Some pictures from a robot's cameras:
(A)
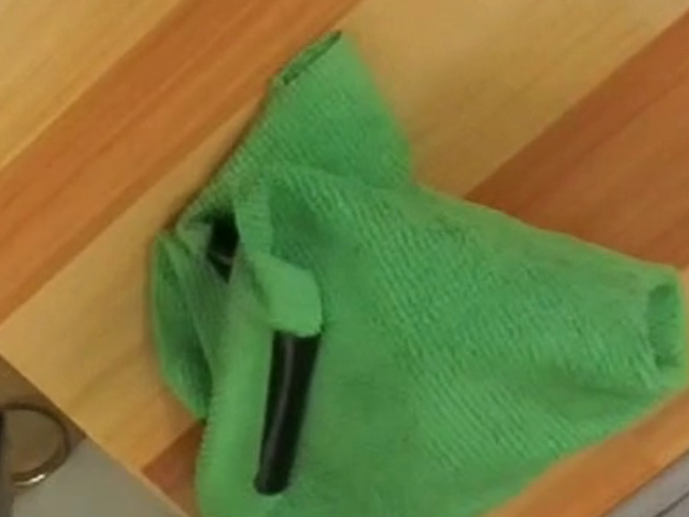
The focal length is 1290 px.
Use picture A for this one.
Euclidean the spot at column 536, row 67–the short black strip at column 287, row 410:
105 millimeters
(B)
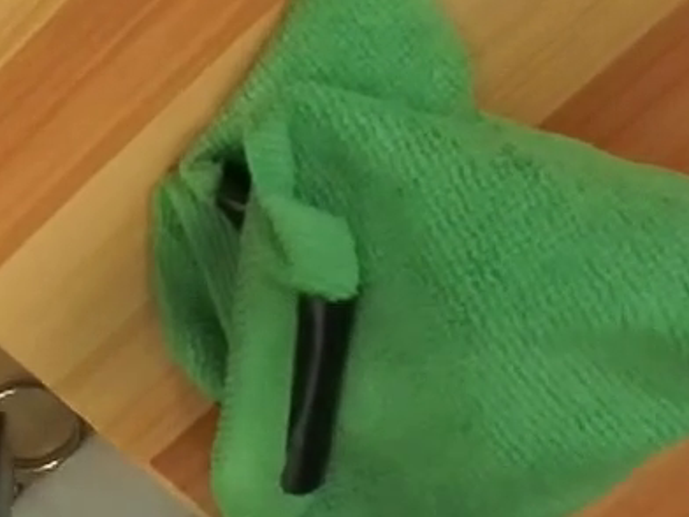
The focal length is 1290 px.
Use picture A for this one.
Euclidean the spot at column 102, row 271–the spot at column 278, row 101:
66 millimeters
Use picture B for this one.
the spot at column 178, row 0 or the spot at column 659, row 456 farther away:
the spot at column 659, row 456
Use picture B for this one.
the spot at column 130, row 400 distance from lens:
291 millimeters
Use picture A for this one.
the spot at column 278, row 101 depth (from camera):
314 millimeters
